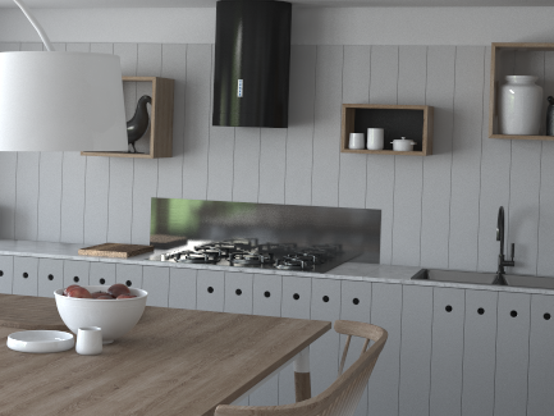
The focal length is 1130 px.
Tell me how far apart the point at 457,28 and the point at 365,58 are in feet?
1.70

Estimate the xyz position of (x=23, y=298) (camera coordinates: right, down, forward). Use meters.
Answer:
(-1.03, 0.37, 4.60)

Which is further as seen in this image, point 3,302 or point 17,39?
point 17,39

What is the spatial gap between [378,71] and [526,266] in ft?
4.27

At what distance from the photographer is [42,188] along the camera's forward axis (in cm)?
674

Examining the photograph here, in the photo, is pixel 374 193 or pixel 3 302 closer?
pixel 3 302

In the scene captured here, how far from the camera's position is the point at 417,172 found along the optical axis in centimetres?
614

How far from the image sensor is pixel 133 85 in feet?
21.5

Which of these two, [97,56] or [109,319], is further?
[109,319]

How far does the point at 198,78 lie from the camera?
21.1 ft

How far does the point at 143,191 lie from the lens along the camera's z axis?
657 cm

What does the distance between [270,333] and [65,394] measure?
115 centimetres

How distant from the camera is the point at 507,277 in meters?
5.94

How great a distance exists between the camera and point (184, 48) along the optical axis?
6.45 metres

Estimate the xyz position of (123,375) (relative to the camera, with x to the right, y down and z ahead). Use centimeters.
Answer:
(-44, 48, 330)

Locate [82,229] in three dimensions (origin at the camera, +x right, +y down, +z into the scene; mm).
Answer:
(-1155, 128, 6685)

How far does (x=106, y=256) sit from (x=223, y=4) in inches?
58.9

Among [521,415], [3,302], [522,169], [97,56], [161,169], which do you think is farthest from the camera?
[161,169]

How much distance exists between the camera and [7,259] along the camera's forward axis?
20.3 ft

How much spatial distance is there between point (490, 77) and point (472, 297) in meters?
1.11

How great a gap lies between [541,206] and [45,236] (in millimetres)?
2879

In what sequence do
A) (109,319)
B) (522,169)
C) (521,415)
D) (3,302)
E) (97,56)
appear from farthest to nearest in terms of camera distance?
1. (522,169)
2. (521,415)
3. (3,302)
4. (109,319)
5. (97,56)

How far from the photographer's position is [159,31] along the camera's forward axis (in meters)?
6.49
